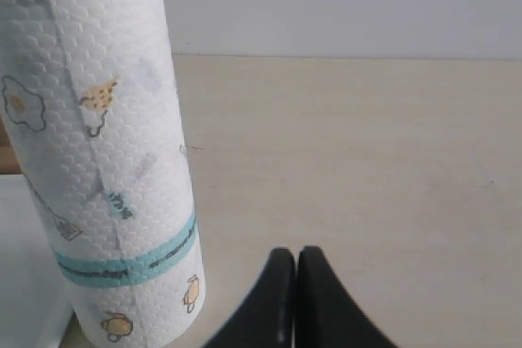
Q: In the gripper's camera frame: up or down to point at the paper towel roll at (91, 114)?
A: Go up.
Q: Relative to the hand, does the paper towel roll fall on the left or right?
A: Going by the photo, left.
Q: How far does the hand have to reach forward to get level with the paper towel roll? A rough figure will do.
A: Estimated 10 cm.
